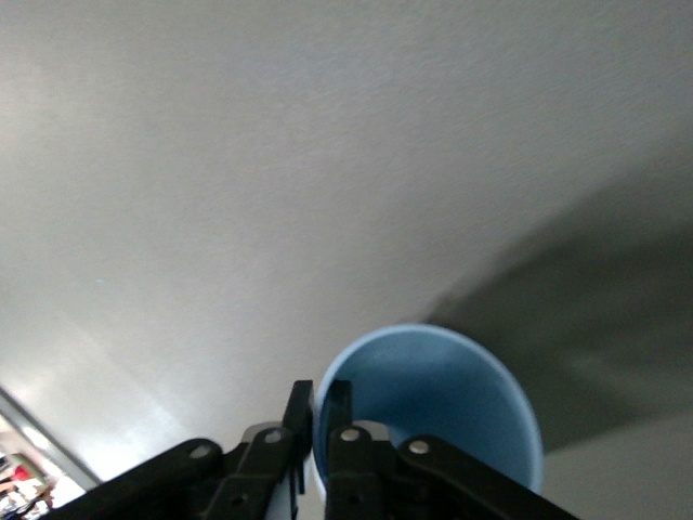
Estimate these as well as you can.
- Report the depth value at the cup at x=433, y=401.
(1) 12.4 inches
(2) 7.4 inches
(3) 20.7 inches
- (2)
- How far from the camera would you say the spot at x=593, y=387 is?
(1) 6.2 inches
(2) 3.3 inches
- (1)
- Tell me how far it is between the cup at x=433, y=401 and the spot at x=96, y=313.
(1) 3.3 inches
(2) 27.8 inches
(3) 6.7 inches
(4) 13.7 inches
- (4)
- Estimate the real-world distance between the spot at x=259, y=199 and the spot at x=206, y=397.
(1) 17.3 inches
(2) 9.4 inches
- (2)
